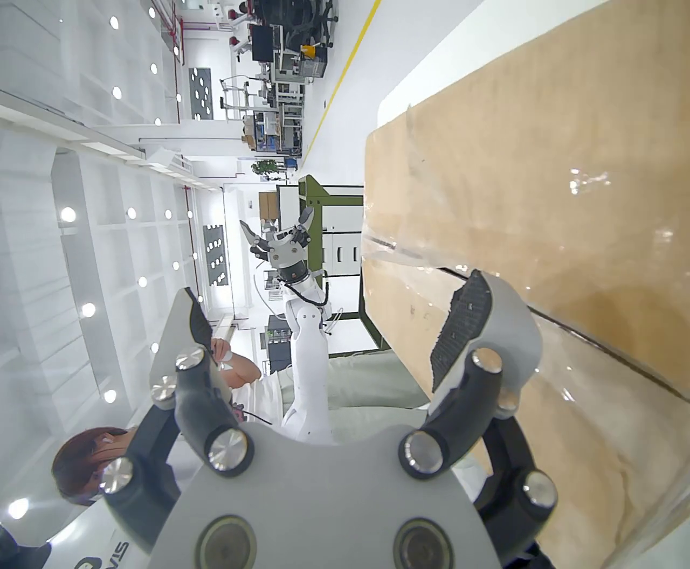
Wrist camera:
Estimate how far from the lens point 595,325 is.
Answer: 8.9cm
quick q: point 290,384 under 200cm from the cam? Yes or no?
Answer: Yes
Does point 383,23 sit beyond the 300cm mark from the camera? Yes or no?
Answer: No
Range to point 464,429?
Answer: 6.1cm
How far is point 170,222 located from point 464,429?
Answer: 734.4cm
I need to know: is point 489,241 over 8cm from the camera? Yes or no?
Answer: Yes
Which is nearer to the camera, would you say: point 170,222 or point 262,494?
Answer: Point 262,494
